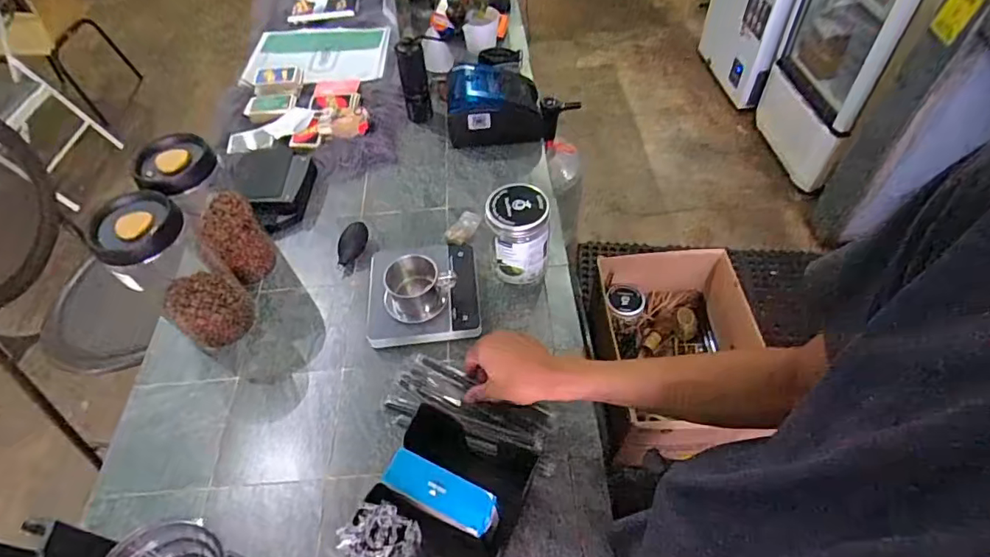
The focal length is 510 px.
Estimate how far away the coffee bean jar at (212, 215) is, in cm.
74.9
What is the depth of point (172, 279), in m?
0.642
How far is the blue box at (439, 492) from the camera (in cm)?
50.6
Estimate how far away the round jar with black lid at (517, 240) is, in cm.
75.3
